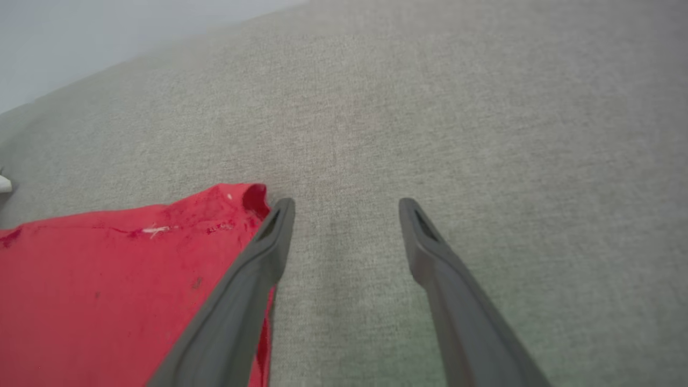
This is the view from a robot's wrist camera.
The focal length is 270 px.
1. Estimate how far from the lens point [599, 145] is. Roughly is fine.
Looks like 13 centimetres.
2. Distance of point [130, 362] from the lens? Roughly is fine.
Looks like 13 centimetres.
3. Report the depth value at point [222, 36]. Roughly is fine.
It's about 29 centimetres away.
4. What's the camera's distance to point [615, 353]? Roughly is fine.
About 9 centimetres from the camera.
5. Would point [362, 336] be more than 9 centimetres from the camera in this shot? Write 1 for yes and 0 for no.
1
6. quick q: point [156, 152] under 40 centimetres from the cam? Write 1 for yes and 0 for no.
1
